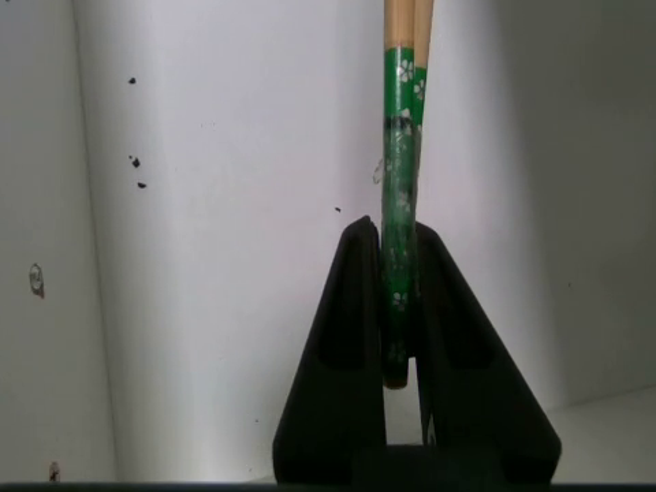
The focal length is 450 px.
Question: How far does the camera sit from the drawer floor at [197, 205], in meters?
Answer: 0.216

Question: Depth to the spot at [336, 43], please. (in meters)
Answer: 0.232

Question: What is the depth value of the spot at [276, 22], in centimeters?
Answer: 22.9

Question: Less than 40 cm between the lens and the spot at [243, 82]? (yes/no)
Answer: yes

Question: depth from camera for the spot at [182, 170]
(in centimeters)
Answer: 21.7

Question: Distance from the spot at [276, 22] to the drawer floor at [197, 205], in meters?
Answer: 0.103

